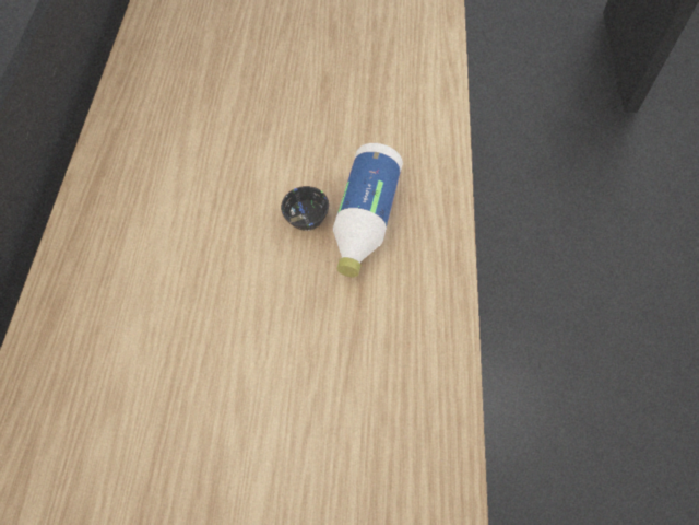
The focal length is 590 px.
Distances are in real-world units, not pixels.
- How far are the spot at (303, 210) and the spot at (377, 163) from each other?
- 13.1 centimetres
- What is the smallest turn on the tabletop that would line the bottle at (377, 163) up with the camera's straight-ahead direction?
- 18°
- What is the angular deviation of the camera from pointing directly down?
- 29°
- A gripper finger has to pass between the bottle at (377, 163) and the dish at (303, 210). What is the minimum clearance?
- 1.8 centimetres
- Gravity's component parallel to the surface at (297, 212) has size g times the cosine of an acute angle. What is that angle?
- 89°
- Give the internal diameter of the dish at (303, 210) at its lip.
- 6.4 centimetres
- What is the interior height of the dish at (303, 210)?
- 2.2 centimetres
